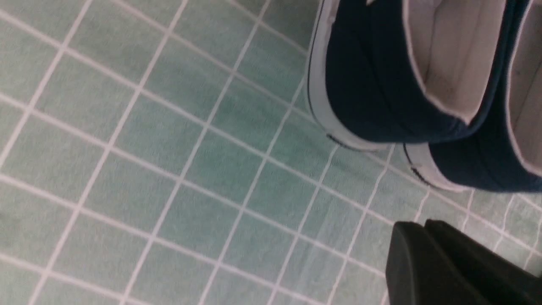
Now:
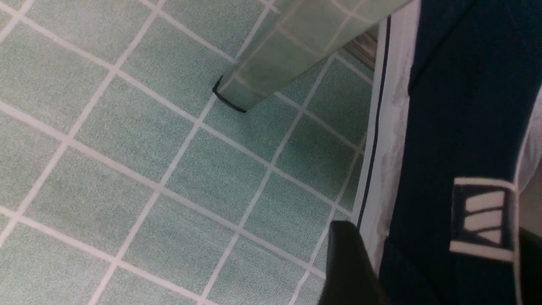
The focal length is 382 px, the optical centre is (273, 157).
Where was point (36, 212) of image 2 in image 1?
[88, 51]
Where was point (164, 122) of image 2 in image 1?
out of view
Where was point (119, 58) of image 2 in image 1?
out of view
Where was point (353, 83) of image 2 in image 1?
out of view
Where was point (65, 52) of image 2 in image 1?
out of view
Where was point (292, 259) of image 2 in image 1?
[284, 103]
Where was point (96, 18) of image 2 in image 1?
out of view
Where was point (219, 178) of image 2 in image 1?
[224, 35]
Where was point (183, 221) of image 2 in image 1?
[198, 66]
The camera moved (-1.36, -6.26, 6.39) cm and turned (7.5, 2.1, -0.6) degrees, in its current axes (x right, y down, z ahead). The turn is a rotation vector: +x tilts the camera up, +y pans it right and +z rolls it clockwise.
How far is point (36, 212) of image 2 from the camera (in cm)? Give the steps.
In image 1: (88, 51)
Lens distortion: small
With the camera's turn undone = (88, 51) rotated by (-7.5, -2.1, 0.6) degrees = (77, 100)
Disparity in y = 100 - 212 = -112 px
Pixels from centre = 100 - 157 = -57 px
Depth = (focal length * move down - pixels from centre * move ahead) / disparity = (382 * (-6.26) - (-57) * 6.39) / (-112) = (-2391.32 - (-364.23)) / (-112) = -2027.09 / (-112) = 18.1 cm
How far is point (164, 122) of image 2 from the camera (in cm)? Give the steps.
In image 1: out of view, so can't triangulate
Estimated depth: about 20.7 cm
